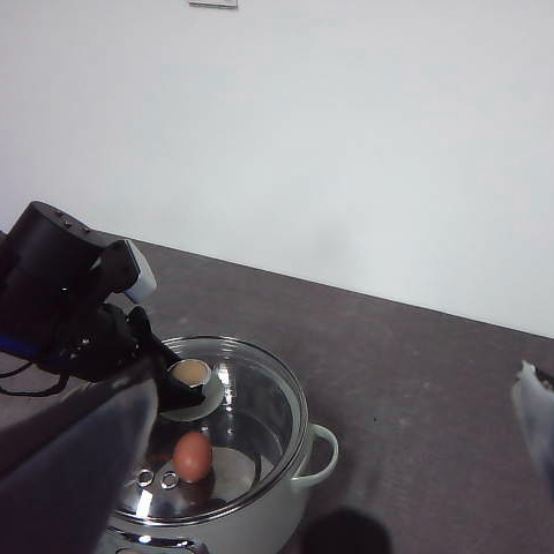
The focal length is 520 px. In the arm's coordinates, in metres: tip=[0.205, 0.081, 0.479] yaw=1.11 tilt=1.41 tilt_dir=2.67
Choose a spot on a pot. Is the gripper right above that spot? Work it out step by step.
Pot: at (244, 510)
Spot straight below the gripper: below the picture
Error right in the picture: about -0.049 m
Error up in the picture: about 0.192 m
Picture right, in the arm's axes = (cos(yaw), sin(yaw)) = (cos(1.11), sin(1.11)) = (0.445, 0.896)
Picture up, in the arm's axes = (-sin(yaw), cos(yaw)) = (-0.896, 0.445)
Move = error right * picture right + error up * picture up = -0.049 * (0.445, 0.896) + 0.192 * (-0.896, 0.445) = (-0.194, 0.042) m
Target = tip + move = (0.205, 0.081) + (-0.194, 0.042) = (0.011, 0.123) m
Distance to move = sqrt((-0.194)^2 + 0.042^2) = 0.198 m
Lined up (within 0.02 m)? 0.198 >= 0.02, so no
